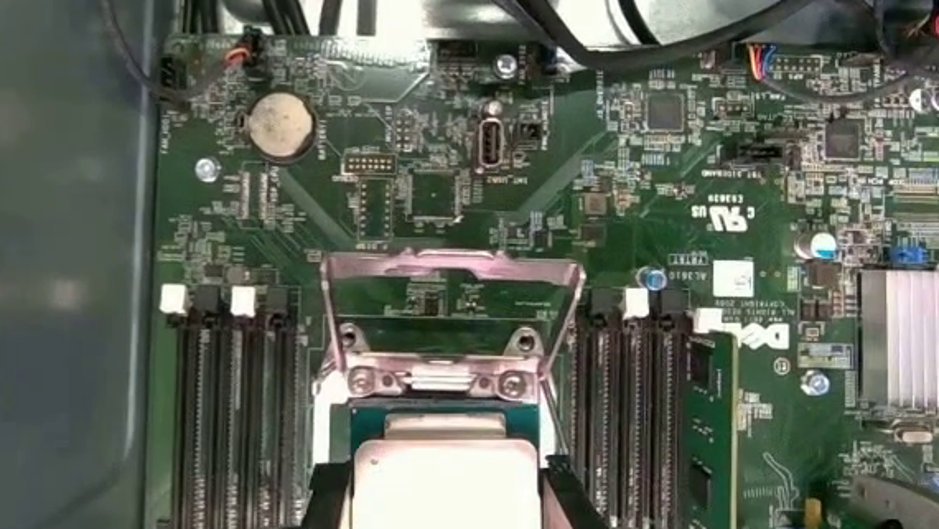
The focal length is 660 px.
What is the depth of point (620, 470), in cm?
20.2
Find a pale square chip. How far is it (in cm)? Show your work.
Position in the image: (732, 276)
Edges: (712, 279), (753, 279)
Size in the image = 753 - 712 = 41 px
True size ~ 1.3 cm
Distance from the camera = focal length * true size / size in the image = 660 * 1.3 / 41 = 20.9 cm
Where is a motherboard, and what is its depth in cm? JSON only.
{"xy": [318, 173], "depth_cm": 20.9}
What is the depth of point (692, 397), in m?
0.194
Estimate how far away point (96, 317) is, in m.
0.176
